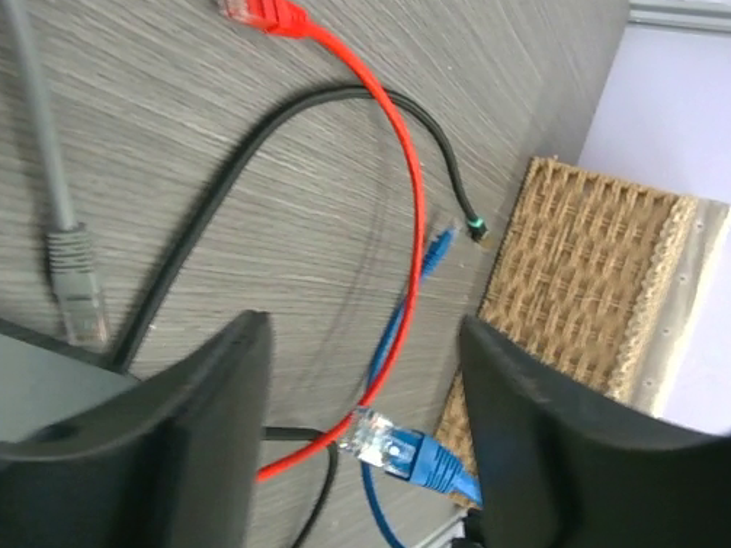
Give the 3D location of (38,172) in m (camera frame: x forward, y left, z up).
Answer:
(0.172, 0.099, 0.031)

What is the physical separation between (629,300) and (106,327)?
44.1cm

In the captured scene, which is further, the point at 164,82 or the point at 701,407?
the point at 701,407

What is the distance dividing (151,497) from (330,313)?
0.265 meters

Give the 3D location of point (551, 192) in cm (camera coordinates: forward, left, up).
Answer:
(54.6, -18.0, 7.9)

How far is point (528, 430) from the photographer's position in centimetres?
8.8

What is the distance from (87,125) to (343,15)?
136 millimetres

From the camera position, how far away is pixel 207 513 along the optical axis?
9.7 centimetres

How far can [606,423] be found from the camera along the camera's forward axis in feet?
0.250

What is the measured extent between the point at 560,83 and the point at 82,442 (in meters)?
0.587

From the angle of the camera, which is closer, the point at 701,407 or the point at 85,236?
the point at 85,236

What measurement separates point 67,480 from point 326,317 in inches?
11.15

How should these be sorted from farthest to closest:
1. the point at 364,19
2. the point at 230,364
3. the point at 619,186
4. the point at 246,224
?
1. the point at 619,186
2. the point at 364,19
3. the point at 246,224
4. the point at 230,364

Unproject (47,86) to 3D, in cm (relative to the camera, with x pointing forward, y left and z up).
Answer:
(16.5, 9.2, 5.5)

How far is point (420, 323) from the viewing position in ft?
1.503

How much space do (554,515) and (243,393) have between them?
2.70 inches

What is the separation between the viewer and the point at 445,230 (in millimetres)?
430

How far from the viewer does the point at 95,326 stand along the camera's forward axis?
0.194m

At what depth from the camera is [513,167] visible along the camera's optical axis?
526 mm

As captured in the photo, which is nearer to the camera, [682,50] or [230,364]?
[230,364]

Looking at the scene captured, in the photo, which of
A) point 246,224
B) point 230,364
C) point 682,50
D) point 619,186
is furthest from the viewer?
point 682,50

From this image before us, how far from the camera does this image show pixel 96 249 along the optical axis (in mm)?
196

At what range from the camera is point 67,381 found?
17.5cm
